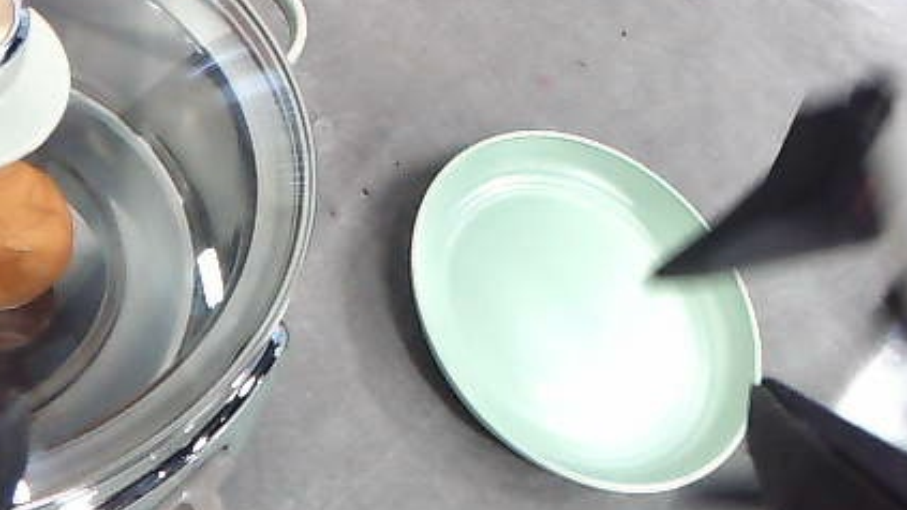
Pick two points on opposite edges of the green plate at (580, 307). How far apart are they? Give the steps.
True size ≈ 20.5 cm
Edge pixels: (472, 146), (695, 482)
Apparent size = sqrt((695 - 472)^2 + (482 - 146)^2) = 403 px
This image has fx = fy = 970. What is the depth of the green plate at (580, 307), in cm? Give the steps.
Depth = focal length * true size / apparent size = 970 * 20.5 / 403 = 49.3 cm
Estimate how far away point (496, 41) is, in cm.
62.2
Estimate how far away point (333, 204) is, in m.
0.510
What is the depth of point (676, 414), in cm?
51.4
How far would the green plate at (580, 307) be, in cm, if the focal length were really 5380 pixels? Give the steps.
Depth = focal length * true size / apparent size = 5380 * 20.5 / 403 = 273.7 cm
